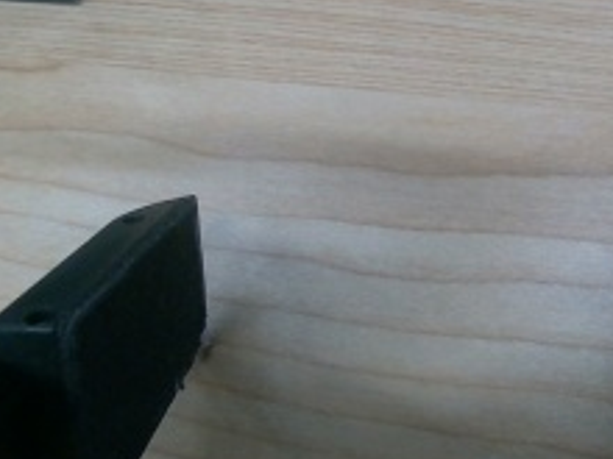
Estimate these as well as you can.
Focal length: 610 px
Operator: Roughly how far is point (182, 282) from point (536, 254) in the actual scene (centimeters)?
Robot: Approx. 6.1 centimeters
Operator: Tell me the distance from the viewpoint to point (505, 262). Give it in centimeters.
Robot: Approx. 10.5 centimeters
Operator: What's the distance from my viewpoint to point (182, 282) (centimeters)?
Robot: Approx. 8.6 centimeters
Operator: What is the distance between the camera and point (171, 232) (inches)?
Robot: Approx. 3.3 inches
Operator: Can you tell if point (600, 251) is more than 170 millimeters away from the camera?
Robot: No
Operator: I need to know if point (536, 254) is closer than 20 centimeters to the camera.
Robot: Yes
